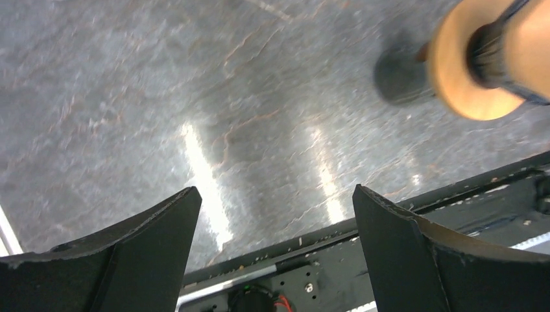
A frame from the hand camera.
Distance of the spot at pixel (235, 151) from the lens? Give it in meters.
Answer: The depth is 0.375 meters.
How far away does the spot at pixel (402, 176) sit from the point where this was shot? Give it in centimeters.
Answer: Its depth is about 42.7 centimeters.
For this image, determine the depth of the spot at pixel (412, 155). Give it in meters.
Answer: 0.425 meters from the camera.
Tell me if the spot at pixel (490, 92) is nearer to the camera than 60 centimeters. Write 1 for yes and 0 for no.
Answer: 1
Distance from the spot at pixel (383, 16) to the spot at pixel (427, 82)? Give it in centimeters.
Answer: Roughly 11.5 centimeters in a straight line.
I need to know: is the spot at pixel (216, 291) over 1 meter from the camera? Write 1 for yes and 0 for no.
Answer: 0
